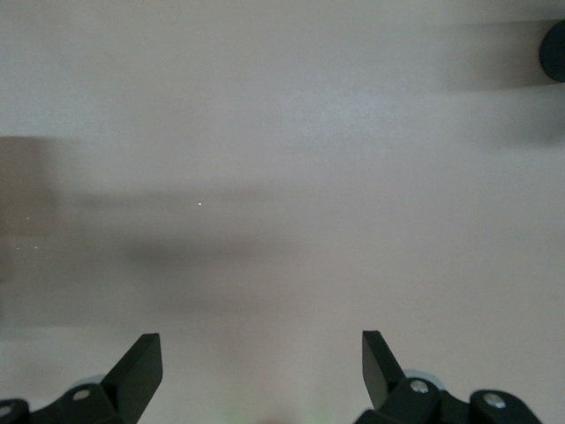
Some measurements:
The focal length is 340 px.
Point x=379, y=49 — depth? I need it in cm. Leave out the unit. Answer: 54.0
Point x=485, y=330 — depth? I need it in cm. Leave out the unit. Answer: 62.9
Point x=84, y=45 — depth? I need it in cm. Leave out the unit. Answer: 54.4
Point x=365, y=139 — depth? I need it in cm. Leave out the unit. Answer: 56.7
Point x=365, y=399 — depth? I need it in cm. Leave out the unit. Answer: 66.1
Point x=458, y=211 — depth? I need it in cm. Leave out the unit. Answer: 58.7
